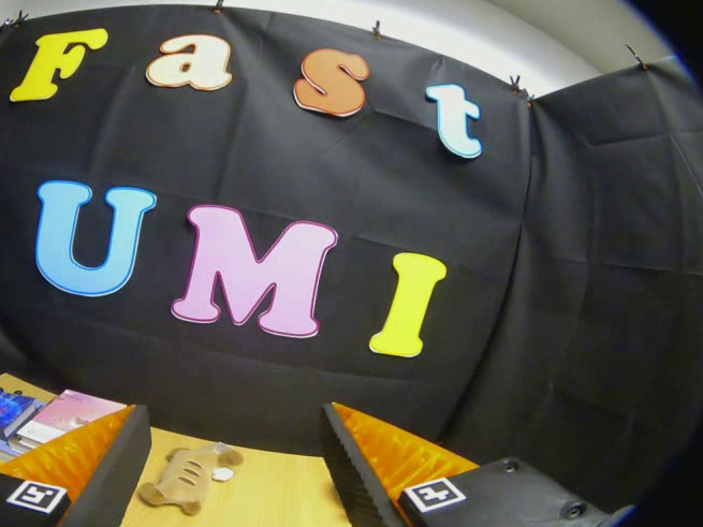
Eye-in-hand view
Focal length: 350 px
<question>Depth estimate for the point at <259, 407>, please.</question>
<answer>I'd say 80 centimetres.</answer>
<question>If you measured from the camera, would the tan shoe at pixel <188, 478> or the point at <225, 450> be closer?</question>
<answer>the tan shoe at pixel <188, 478></answer>
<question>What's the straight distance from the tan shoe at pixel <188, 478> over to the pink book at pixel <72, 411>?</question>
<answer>Best guess: 29 centimetres.</answer>
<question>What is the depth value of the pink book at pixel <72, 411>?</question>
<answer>It's 48 centimetres away.</answer>
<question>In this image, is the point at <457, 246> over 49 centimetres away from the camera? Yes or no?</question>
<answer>yes</answer>
